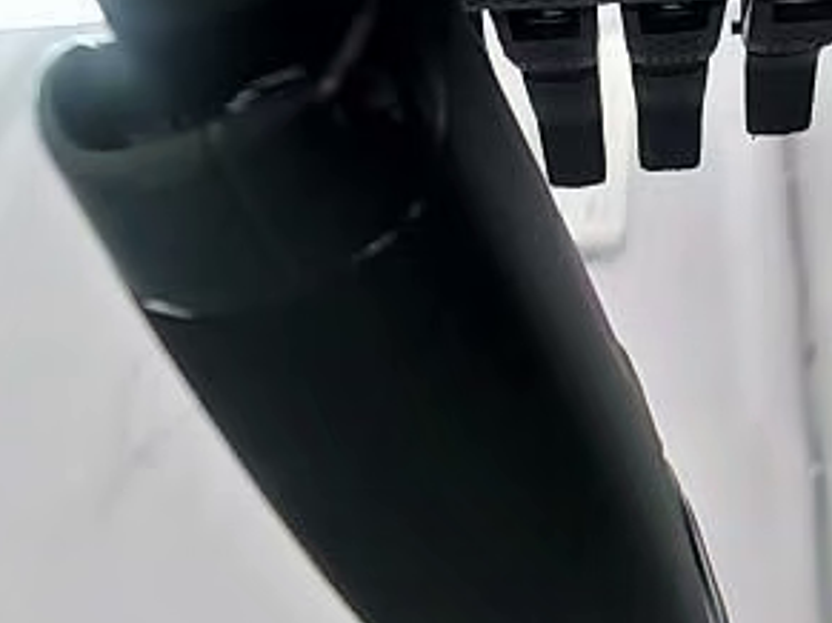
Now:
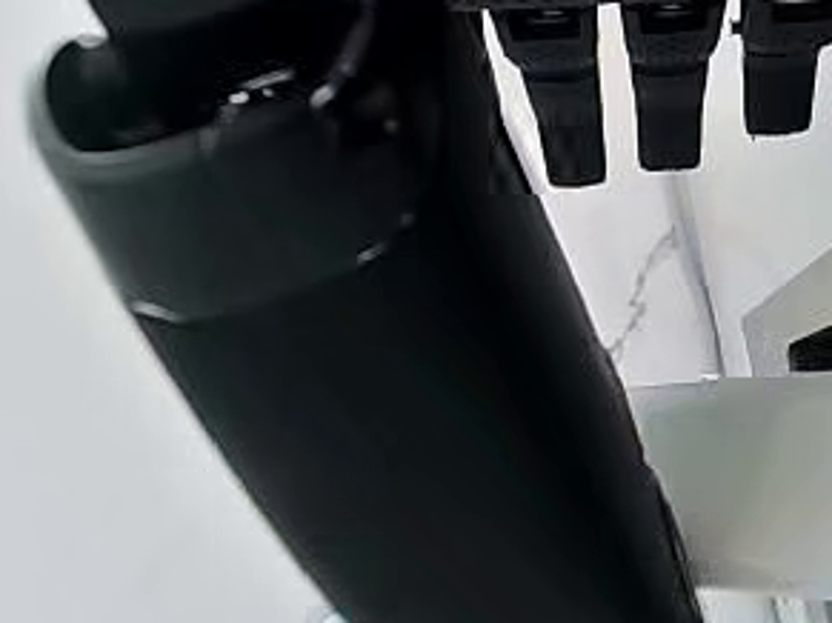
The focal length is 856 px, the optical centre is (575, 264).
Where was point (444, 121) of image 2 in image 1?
on the gripper
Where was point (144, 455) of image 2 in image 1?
out of view
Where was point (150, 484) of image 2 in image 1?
out of view
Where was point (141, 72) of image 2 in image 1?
on the gripper
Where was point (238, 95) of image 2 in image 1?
on the gripper
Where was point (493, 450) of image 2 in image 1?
on the gripper
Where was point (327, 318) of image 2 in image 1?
on the gripper
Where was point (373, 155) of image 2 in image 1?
on the gripper
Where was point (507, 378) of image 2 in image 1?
on the gripper
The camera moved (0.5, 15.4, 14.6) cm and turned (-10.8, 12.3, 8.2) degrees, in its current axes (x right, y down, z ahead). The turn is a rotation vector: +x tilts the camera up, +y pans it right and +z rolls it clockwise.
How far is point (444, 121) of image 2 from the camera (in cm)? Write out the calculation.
In image 1: it moves with the camera, so can't triangulate
Depth by eye ~ 5.6 cm
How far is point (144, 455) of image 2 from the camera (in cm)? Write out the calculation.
In image 1: out of view, so can't triangulate
Depth by eye ~ 46.6 cm
